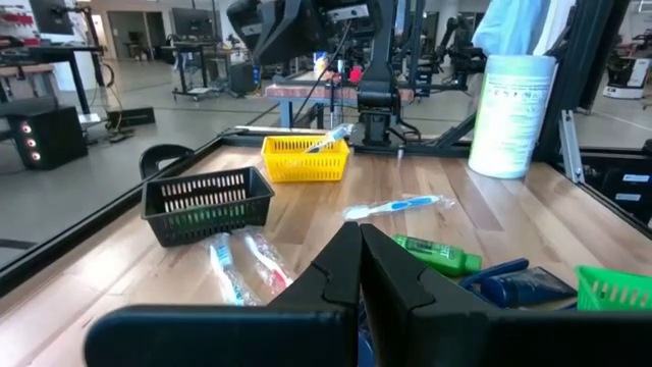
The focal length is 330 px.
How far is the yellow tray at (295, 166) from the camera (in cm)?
57.0
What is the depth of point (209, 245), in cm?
39.2
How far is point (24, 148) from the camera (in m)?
2.99
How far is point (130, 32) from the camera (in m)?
4.53
